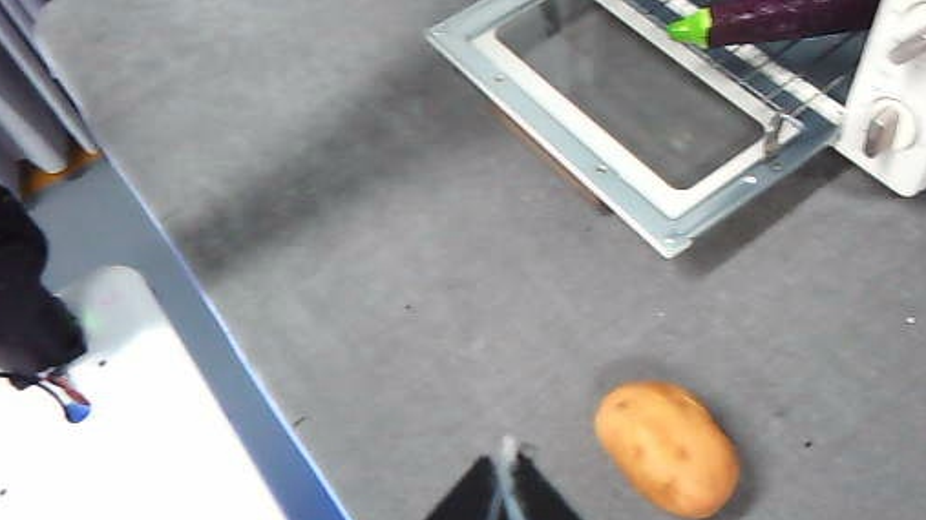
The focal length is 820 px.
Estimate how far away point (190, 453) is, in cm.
54.4
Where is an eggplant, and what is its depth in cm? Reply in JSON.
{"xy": [833, 0], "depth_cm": 53.6}
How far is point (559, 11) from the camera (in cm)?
72.3
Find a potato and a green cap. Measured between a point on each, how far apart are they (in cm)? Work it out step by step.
Potato: pixel (663, 438), depth ≈ 46.6 cm
Green cap: pixel (693, 28), depth ≈ 56.2 cm
Offset across the image ≈ 26.9 cm
Depth offset = 56.2 - 46.6 = 9.6 cm
Distance = √(offset across the image² + depth offset²) = √(26.9² + 9.6²) = 28.6 cm
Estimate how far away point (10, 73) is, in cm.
146.6
